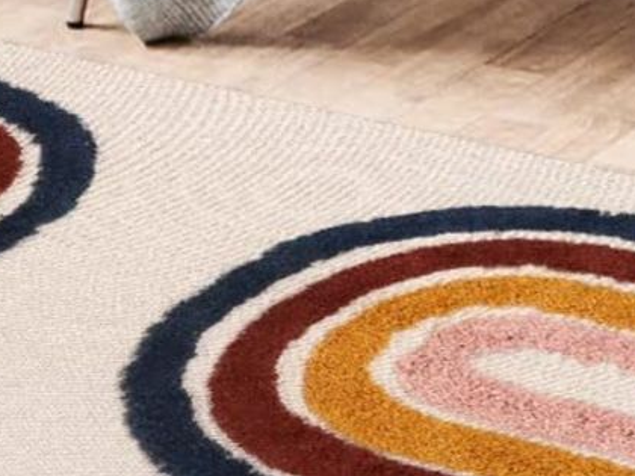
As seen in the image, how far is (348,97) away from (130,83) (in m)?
0.23

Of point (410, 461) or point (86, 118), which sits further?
point (86, 118)

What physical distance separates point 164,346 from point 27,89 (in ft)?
2.02

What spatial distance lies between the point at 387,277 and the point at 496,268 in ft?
0.32

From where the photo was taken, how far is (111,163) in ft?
8.76

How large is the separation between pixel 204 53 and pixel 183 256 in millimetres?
543

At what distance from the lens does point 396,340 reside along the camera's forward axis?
2330 mm

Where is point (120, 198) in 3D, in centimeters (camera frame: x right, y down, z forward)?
(-18, -4, 259)

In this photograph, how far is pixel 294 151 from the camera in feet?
8.91

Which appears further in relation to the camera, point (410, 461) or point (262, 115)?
point (262, 115)

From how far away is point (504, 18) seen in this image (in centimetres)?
309

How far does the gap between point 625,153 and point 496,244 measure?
28 centimetres

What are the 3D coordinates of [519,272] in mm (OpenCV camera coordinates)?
(176, 30, 2453)

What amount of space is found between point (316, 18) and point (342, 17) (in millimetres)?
29

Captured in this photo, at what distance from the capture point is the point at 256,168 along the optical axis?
267 cm

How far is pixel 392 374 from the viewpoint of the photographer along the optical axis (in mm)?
2274

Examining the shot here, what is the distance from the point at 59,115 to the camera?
2.79 meters

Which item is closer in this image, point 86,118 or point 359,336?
point 359,336

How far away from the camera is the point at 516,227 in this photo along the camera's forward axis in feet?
8.36

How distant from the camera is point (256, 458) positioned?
214cm

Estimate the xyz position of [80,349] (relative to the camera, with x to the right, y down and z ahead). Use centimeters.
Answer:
(-19, 9, 230)
